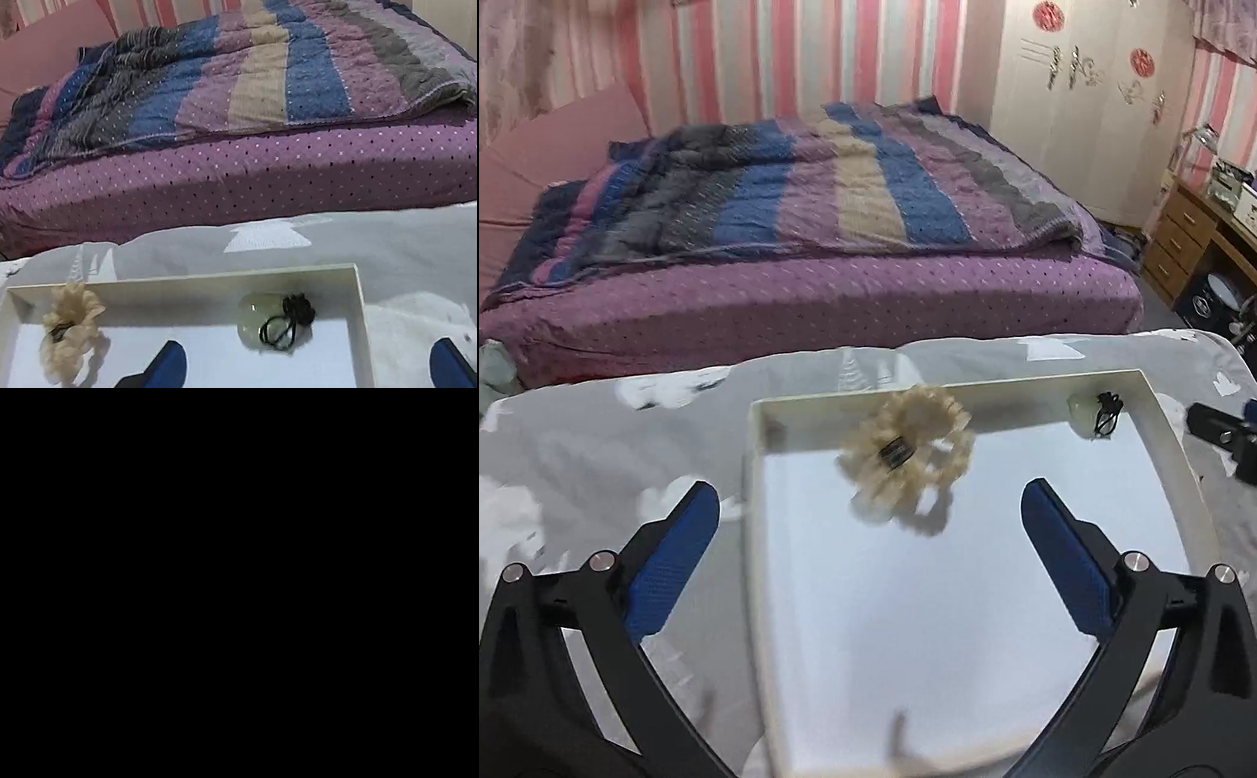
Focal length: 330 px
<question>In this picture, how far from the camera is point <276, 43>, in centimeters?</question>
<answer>125.7 cm</answer>
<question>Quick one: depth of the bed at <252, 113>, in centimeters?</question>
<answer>86.5 cm</answer>
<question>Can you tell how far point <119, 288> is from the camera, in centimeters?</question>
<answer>23.4 cm</answer>
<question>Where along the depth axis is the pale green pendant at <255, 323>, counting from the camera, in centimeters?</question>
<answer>21.3 cm</answer>
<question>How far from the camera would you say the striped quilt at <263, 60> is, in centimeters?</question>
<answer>112.7 cm</answer>
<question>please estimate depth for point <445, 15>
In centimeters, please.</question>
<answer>152.6 cm</answer>
